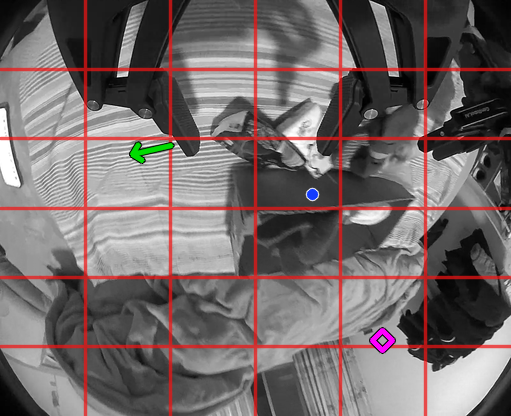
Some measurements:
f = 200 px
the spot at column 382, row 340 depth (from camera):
166 centimetres.
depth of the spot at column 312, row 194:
19 centimetres.
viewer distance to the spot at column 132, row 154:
16 centimetres.
